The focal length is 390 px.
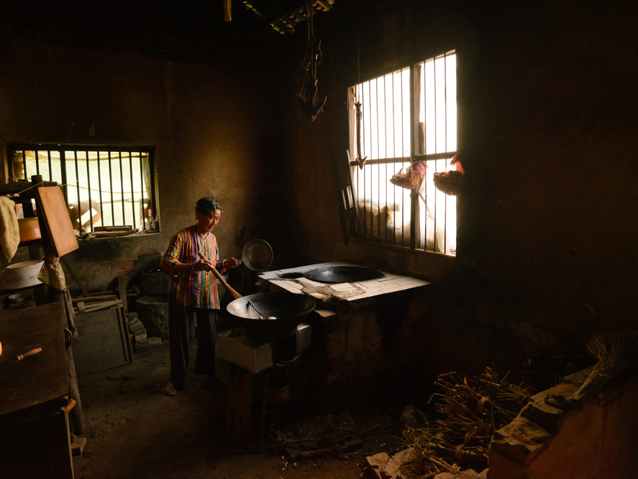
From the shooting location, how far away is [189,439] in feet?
12.1

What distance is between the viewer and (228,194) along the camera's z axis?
7.02 meters

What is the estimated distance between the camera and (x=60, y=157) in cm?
579

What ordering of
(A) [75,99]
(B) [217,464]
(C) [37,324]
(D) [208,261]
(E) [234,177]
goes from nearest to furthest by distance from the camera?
(C) [37,324] < (B) [217,464] < (D) [208,261] < (A) [75,99] < (E) [234,177]

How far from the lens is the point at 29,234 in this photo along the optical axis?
3.54m

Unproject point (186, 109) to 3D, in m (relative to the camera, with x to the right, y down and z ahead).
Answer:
(-2.25, -2.19, 6.49)

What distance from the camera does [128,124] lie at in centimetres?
604

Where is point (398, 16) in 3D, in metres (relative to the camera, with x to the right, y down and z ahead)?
(0.92, -2.61, 4.55)

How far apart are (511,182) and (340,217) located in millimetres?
2515

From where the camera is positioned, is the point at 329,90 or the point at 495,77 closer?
the point at 495,77

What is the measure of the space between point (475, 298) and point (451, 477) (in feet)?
6.74

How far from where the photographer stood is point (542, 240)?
3.40m

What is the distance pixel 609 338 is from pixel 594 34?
86.2 inches

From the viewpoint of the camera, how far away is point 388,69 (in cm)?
472

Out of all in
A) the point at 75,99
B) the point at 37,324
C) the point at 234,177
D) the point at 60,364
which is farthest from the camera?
the point at 234,177

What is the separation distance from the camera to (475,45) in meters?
3.73

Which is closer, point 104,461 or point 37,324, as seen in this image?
point 37,324

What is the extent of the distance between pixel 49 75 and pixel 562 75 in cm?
636

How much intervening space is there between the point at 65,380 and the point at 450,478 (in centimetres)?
224

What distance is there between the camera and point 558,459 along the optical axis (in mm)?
2133

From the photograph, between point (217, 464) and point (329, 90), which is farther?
point (329, 90)

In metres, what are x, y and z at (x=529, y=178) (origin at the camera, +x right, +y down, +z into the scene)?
(1.84, -0.54, 3.44)

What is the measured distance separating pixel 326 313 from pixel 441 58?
2942mm
